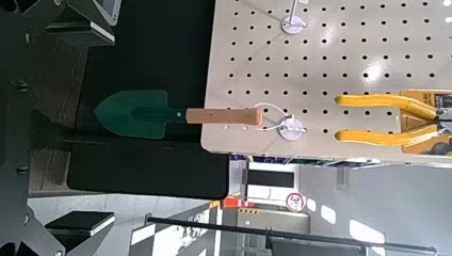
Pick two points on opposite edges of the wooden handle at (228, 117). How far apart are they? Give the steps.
Physical size: about 8.8 cm
Edges: (187, 117), (262, 117)
Apparent size = 262 - 187 = 75 px
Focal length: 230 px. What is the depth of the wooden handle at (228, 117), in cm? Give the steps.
Depth = focal length * physical size / apparent size = 230 * 8.8 / 75 = 27.0 cm
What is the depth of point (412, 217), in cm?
345.6
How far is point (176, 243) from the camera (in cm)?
261.7
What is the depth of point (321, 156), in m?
0.325
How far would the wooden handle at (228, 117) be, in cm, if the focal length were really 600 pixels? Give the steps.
Depth = focal length * physical size / apparent size = 600 * 8.8 / 75 = 70.4 cm
